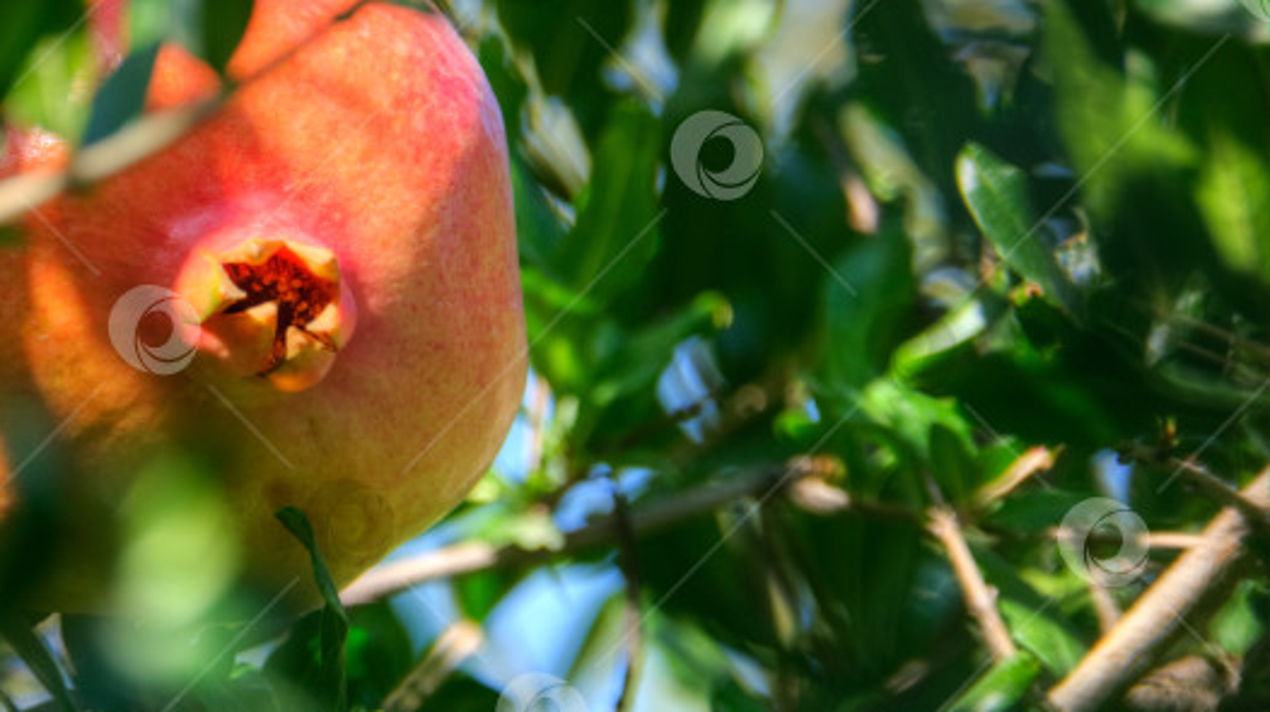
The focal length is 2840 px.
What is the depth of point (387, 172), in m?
0.345
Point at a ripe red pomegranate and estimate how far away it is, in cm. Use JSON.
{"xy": [201, 293], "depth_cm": 32.9}
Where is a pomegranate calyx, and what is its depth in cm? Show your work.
Position in the image: (269, 310)
Edge pixels: (184, 269), (344, 346)
Apparent size = √((344 - 184)² + (346 - 269)²) = 178 px
True size ≈ 2.1 cm
Depth = focal length × true size / apparent size = 2840 × 2.1 / 178 = 33.5 cm
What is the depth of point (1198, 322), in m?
0.376
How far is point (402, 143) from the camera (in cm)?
34.8
